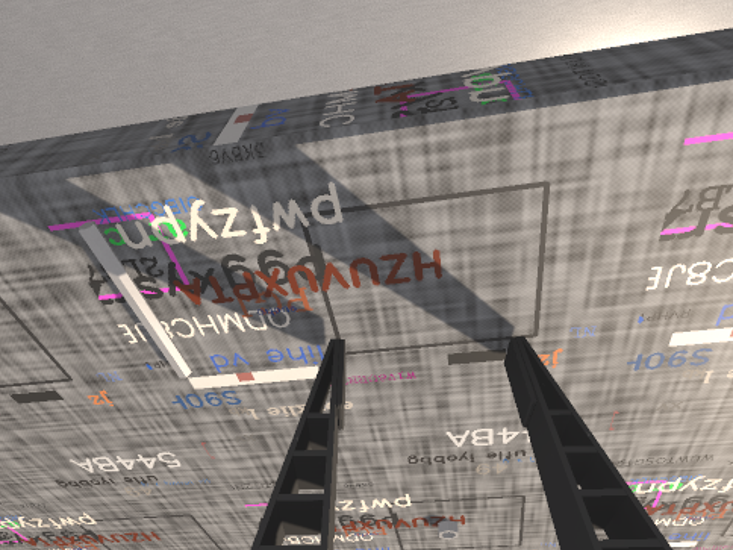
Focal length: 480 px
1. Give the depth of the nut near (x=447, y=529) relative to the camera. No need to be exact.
24 centimeters.
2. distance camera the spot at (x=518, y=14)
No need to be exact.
90 centimeters.
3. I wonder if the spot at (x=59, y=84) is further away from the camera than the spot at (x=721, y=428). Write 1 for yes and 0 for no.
1
